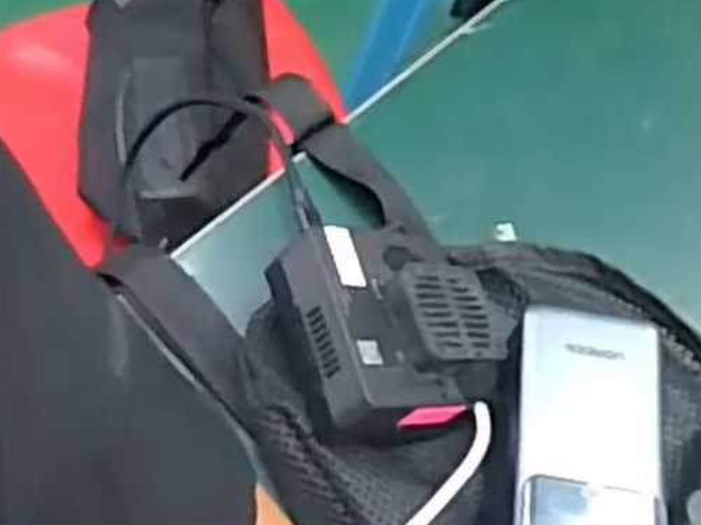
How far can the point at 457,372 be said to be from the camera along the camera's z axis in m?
0.412

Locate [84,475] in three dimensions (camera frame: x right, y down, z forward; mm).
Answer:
(-67, 54, 261)

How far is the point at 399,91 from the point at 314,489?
207 millimetres

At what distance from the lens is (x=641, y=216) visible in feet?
1.669

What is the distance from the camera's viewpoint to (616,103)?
0.535 metres

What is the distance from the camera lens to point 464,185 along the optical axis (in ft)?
1.653

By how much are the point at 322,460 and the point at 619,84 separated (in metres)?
0.253

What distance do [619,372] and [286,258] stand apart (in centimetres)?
13.2

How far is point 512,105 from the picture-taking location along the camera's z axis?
20.73 inches

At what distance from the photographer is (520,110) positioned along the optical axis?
0.526m

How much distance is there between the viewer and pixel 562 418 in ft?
1.311

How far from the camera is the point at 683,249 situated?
50.3 cm

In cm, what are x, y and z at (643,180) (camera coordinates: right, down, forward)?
(13.2, -3.6, 51.8)

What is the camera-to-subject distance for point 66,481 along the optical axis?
0.847 feet

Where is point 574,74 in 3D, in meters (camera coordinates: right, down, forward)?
(0.105, -0.088, 0.538)

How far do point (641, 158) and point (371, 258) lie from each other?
0.553 feet
